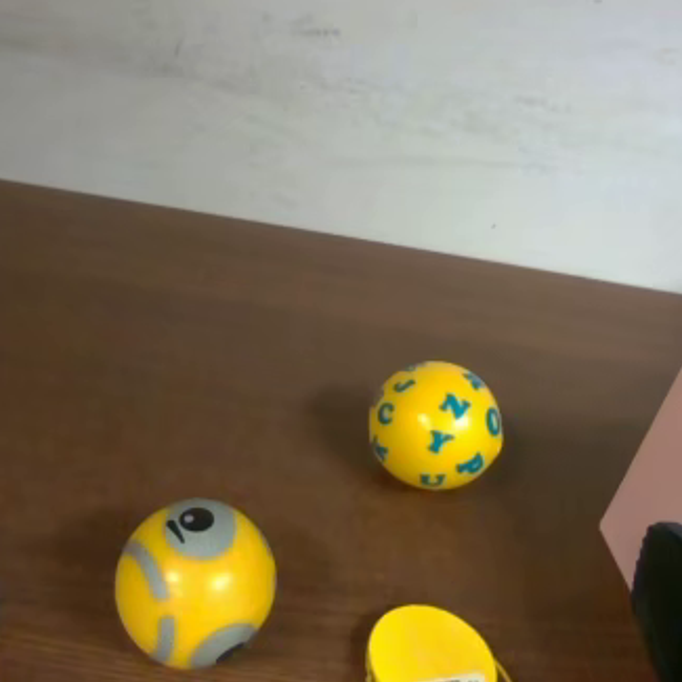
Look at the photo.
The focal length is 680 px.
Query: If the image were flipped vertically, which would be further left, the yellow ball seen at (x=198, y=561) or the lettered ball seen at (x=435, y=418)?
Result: the yellow ball
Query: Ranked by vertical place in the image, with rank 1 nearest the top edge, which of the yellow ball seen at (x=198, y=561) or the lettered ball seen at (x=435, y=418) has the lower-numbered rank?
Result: the lettered ball
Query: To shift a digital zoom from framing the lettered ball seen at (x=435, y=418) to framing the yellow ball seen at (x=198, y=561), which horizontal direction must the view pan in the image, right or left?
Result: left
